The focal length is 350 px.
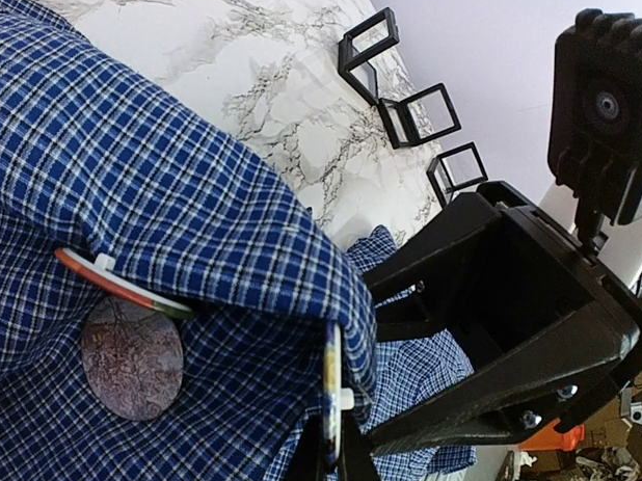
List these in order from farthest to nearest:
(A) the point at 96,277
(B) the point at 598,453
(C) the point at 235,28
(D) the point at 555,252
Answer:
1. (B) the point at 598,453
2. (C) the point at 235,28
3. (D) the point at 555,252
4. (A) the point at 96,277

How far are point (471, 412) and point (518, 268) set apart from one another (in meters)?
0.063

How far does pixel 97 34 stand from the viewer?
0.155m

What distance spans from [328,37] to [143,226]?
38.2 centimetres

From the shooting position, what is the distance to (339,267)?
90 millimetres

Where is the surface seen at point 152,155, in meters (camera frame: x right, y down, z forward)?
(-0.047, -0.024, 0.088)

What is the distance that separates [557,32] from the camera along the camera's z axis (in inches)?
17.57

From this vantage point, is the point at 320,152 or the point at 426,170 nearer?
the point at 320,152

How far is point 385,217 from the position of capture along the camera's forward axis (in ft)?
1.198

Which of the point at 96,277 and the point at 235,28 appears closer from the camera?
the point at 96,277

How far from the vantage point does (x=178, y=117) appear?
0.317 feet

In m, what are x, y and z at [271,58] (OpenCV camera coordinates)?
(-0.044, -0.160, 0.279)

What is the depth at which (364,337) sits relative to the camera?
8.8cm

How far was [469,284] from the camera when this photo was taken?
0.136 m

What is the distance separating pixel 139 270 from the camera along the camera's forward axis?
0.076 metres

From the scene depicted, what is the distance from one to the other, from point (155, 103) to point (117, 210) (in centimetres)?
3.6

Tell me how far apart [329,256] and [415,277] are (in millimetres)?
38

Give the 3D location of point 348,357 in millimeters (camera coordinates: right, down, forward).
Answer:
(7, 29, 83)

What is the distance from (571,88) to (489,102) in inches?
23.09

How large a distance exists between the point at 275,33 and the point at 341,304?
0.990ft

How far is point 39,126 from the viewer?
0.069m

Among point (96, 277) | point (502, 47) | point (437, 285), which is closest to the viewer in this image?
point (96, 277)

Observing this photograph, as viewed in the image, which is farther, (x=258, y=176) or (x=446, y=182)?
(x=446, y=182)
